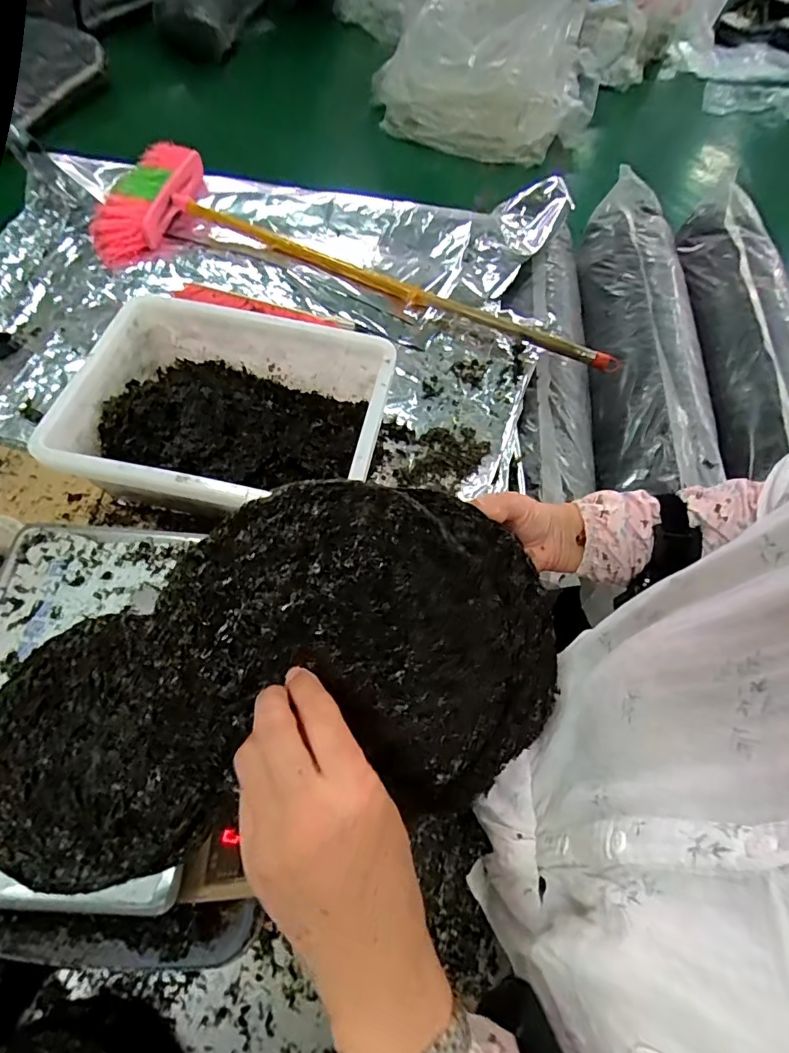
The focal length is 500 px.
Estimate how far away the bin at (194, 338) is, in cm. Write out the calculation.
Endpoints: (46, 412), (368, 474)
Actual span ≈ 43.1 cm
Span in pixels = √((368 − 46)² + (474 − 412)²) = 328 px
Distance = focal length × actual span / span in pixels = 500 × 43.1 / 328 = 65.7 cm
